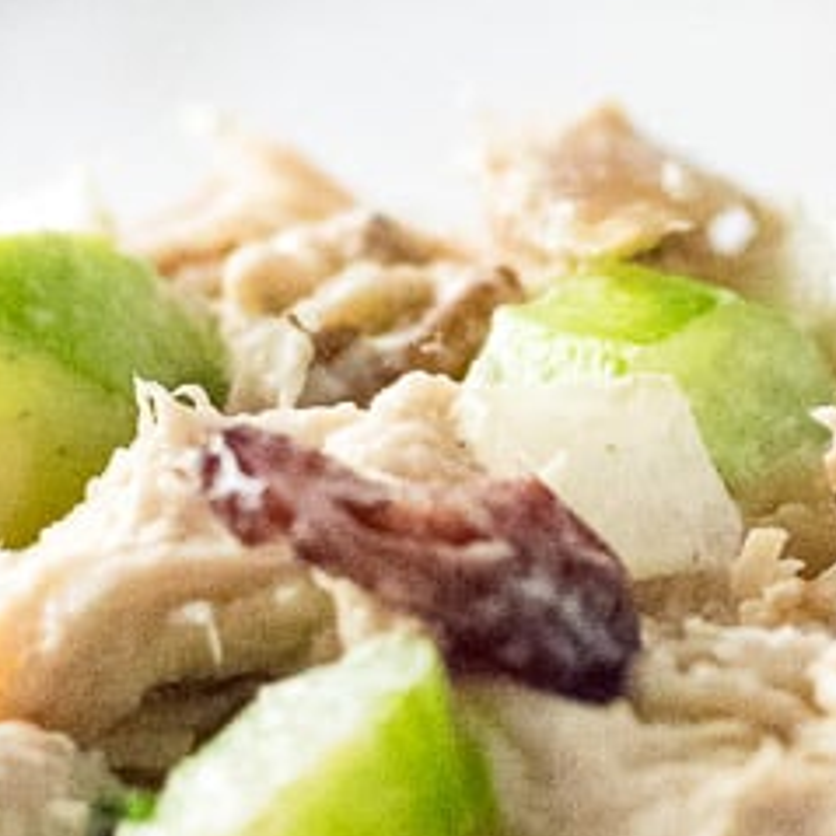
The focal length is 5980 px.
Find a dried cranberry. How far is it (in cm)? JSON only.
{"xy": [442, 557], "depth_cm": 22.4}
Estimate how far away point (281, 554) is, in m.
0.226
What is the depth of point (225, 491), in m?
0.228
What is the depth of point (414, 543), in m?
0.225
